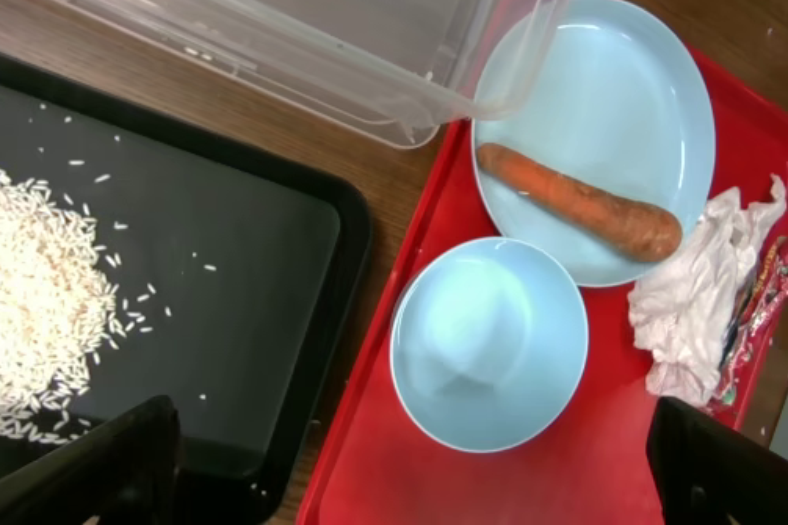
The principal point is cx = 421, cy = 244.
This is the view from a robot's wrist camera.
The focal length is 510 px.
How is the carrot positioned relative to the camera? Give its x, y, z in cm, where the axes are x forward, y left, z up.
(31.5, -13.2, 1.2)

